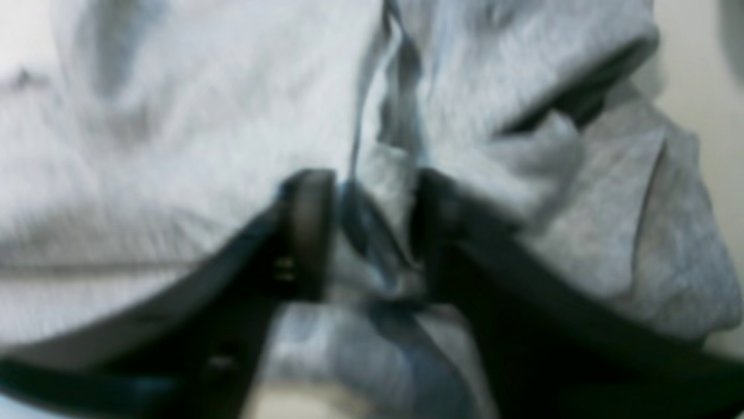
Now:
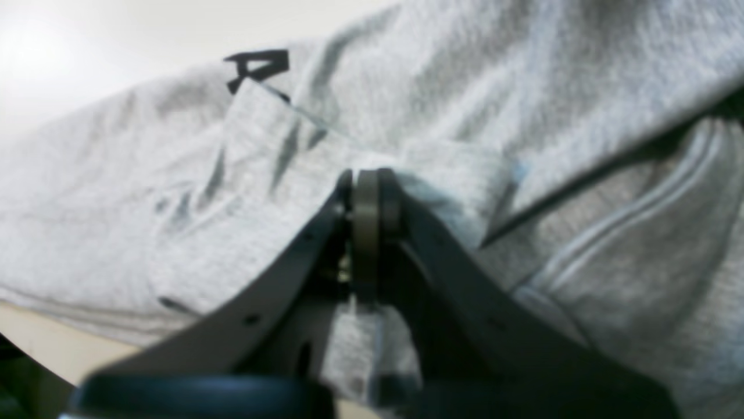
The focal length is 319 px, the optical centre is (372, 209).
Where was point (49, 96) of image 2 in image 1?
out of view
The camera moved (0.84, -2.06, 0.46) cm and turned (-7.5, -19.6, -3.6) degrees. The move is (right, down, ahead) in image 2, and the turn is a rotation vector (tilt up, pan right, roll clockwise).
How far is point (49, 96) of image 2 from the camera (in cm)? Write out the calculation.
Match in image 1: out of view, so can't triangulate
Estimated depth ≈ 24.0 cm
